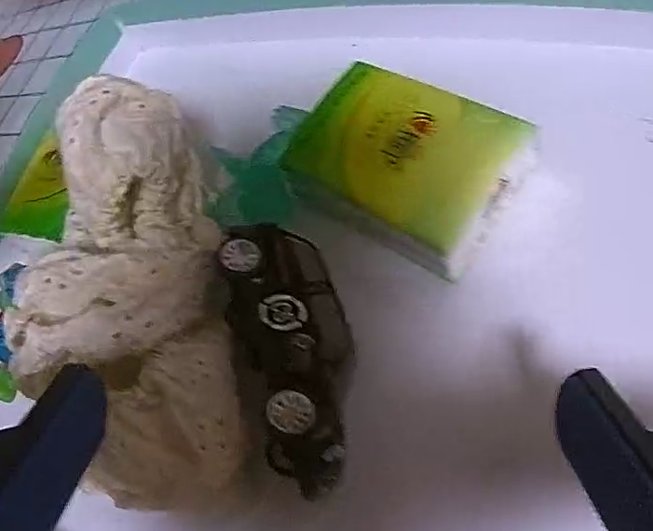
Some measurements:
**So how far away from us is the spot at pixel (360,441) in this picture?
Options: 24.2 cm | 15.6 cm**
15.6 cm

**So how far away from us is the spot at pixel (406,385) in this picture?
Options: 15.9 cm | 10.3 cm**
15.9 cm

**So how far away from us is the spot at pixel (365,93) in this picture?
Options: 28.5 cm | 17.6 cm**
17.6 cm

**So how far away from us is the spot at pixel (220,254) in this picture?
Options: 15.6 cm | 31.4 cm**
15.6 cm

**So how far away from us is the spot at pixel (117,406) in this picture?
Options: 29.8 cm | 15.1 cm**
15.1 cm

